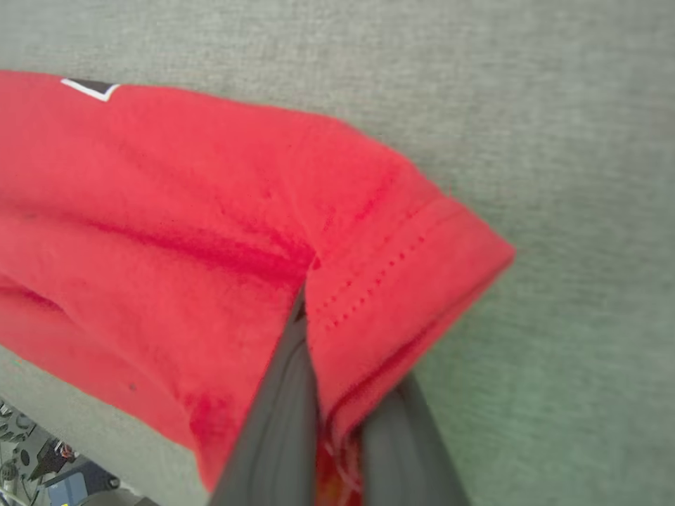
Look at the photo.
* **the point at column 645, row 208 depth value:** 3.4 inches
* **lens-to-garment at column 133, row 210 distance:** 5.7 inches
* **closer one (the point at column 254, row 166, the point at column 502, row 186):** the point at column 502, row 186
